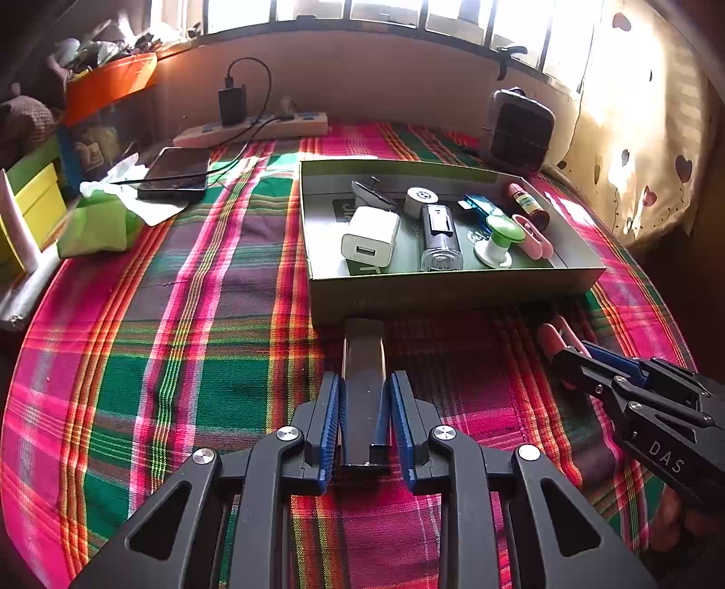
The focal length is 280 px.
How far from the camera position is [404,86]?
1.351ft

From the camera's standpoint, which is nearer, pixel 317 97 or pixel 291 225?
pixel 291 225

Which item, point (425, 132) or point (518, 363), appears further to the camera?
point (425, 132)

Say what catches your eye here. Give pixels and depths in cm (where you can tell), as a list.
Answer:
- green tissue pack (95,227)
- white charger (372,238): 17.0 cm
- clear-and-black bottle (440,240)
- green box (453,290): 14.8 cm
- blue packet (480,204): 23.2 cm
- red bottle (528,204): 22.7 cm

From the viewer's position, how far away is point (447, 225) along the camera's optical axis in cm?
18.7

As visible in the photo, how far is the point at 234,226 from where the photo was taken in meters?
0.20

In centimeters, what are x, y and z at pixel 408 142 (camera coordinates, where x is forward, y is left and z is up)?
(38.8, -7.4, 26.5)

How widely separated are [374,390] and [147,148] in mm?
621

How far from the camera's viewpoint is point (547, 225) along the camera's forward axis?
0.23 meters

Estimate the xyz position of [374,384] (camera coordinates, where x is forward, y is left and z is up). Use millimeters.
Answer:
(117, -5, -33)

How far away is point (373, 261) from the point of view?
0.597 feet

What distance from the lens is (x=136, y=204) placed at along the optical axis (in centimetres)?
17.3

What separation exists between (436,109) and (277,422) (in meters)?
0.59

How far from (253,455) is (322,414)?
0.03 m

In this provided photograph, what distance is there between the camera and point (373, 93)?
42.2 centimetres

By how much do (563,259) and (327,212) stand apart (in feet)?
0.76

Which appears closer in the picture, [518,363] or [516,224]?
[518,363]

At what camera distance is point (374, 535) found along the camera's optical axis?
3.47 inches
